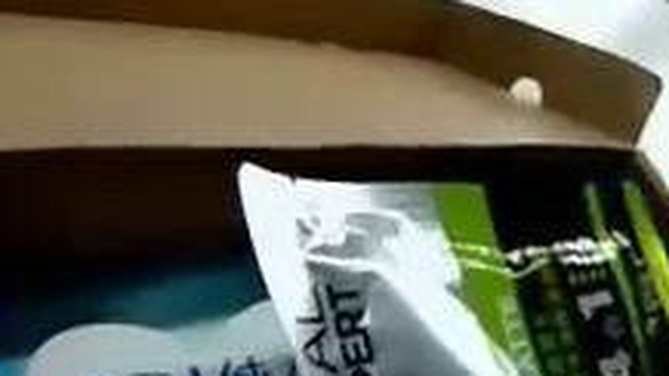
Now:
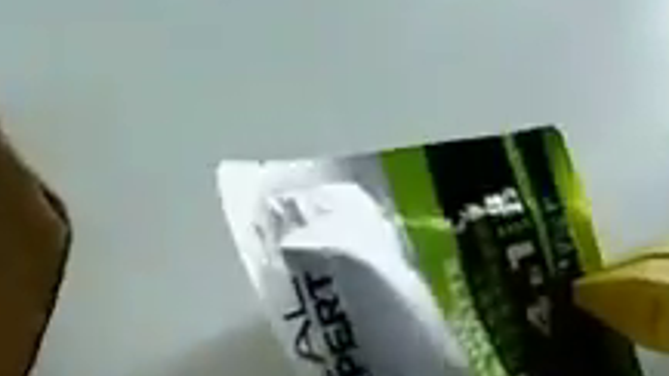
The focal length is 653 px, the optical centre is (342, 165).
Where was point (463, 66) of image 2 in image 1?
hidden
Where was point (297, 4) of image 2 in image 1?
hidden
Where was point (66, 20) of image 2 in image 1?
hidden
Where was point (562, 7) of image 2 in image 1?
hidden
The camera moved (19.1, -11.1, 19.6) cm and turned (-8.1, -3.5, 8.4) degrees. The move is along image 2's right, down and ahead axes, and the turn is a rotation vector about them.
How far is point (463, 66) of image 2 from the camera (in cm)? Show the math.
In image 1: hidden, so can't triangulate
Depth: about 29.9 cm
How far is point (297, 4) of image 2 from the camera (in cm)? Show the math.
In image 1: hidden, so can't triangulate
Depth: about 28.8 cm
